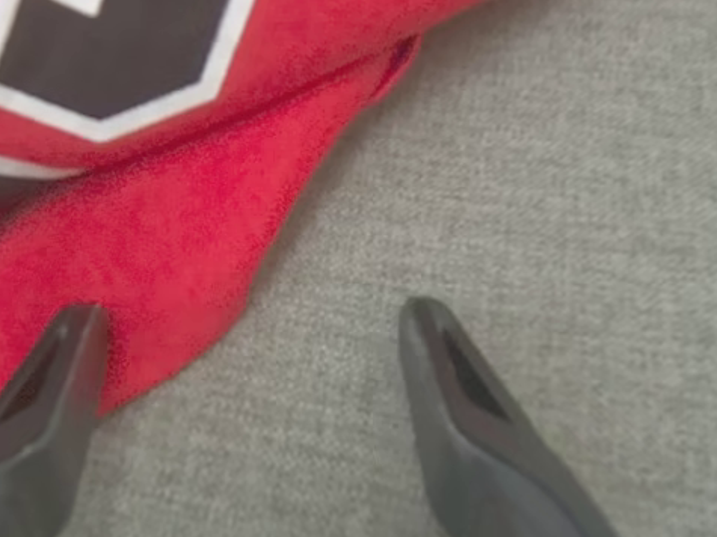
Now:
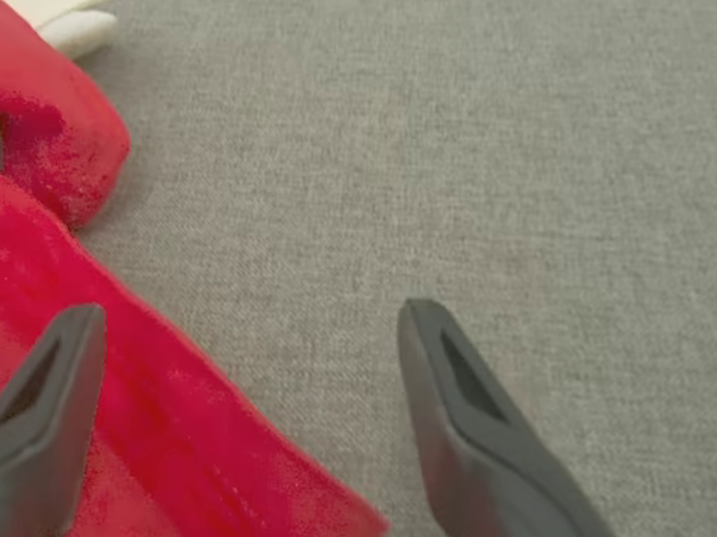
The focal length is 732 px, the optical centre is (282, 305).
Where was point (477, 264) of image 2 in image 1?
out of view
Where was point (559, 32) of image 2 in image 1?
out of view
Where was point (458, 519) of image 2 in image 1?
on the gripper
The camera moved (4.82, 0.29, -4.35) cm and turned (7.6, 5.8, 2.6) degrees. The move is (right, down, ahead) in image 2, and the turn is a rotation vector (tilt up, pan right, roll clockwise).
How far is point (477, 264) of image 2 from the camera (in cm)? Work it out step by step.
In image 1: out of view, so can't triangulate
Depth by eye: about 15.1 cm
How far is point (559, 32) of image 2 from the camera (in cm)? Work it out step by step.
In image 1: out of view, so can't triangulate
Depth by eye: about 20.3 cm
